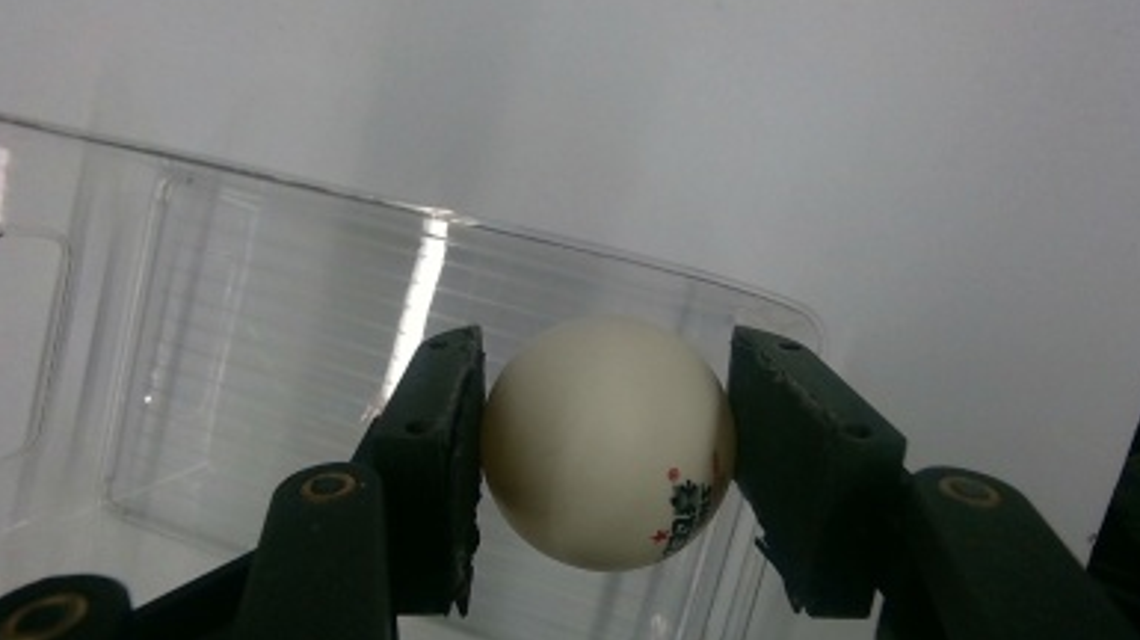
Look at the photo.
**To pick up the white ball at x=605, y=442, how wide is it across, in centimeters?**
3.3 cm.

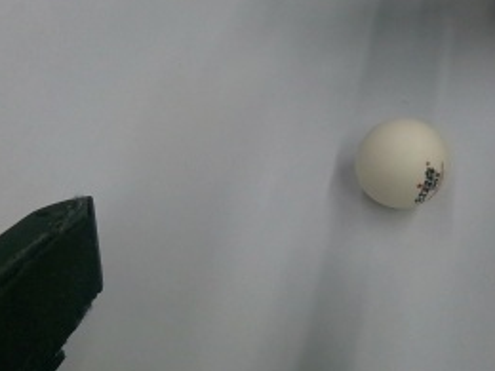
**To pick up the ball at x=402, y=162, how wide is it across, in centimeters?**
3.7 cm.

